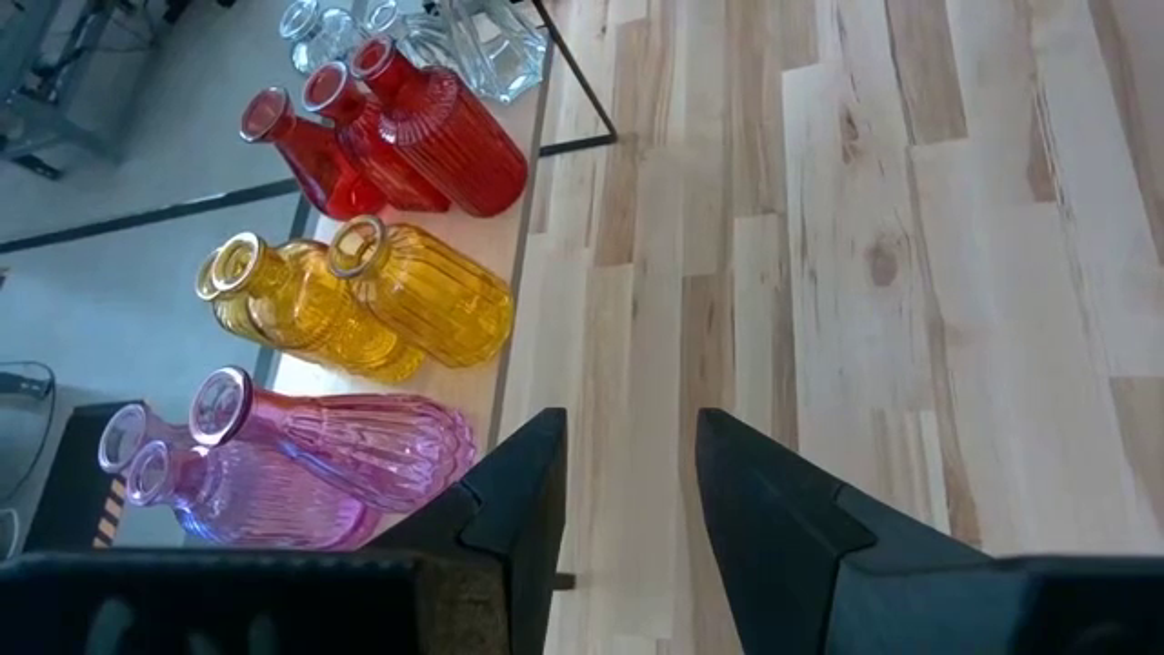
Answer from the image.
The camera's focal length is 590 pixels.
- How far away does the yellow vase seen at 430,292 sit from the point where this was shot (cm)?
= 31.1
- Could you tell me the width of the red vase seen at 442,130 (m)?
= 0.054
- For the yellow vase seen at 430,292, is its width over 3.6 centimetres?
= Yep.
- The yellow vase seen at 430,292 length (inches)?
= 4.5
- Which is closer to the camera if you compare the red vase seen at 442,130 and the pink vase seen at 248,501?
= pink vase
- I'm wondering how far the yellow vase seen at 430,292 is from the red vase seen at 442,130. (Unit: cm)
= 10.1
